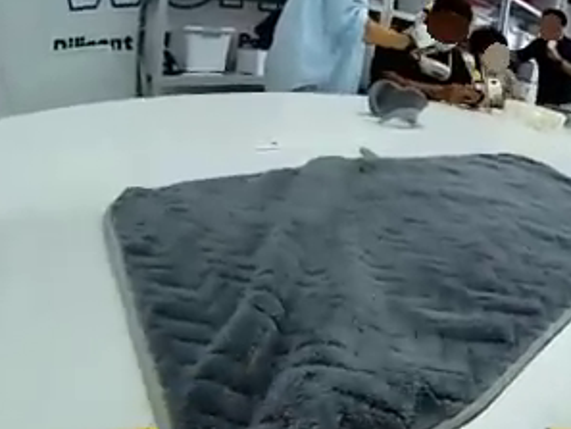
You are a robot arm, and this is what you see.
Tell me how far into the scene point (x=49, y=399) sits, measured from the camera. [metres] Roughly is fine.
Approximately 0.15 metres.

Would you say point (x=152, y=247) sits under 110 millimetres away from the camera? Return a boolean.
False

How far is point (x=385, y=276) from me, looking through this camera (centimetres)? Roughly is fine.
Somewhere near 25 centimetres.

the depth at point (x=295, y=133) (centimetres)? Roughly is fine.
Somewhere near 66 centimetres.

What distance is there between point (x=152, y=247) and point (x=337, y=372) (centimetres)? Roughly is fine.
approx 16 centimetres

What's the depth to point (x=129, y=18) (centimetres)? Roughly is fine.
225 centimetres or so.

